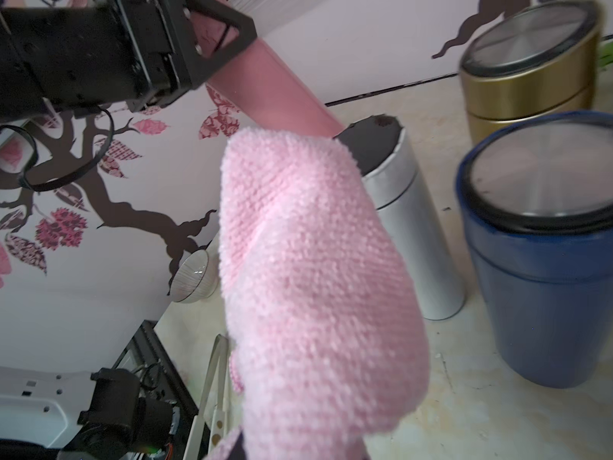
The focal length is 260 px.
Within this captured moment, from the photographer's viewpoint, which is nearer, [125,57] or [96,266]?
[125,57]

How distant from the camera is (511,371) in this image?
25.0cm

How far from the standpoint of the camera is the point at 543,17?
151 mm

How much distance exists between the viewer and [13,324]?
1.633 feet

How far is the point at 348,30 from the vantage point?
1.882ft

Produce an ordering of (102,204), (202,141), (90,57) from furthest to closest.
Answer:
1. (202,141)
2. (102,204)
3. (90,57)

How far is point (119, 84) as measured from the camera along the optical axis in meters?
0.178

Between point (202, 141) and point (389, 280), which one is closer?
point (389, 280)

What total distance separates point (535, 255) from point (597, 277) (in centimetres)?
2.8

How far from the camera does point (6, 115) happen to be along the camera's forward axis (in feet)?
0.487

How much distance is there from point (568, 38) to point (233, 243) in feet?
0.637

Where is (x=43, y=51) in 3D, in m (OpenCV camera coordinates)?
(-0.161, -0.102, 0.147)

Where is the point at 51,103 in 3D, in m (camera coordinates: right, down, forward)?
(-0.167, -0.077, 0.158)

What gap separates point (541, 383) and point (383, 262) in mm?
273

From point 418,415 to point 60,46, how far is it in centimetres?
40.4

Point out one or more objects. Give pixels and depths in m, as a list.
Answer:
- pink thermos (268, 91): 0.233 m

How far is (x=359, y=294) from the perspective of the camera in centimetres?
5.7

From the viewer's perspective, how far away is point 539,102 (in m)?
0.152
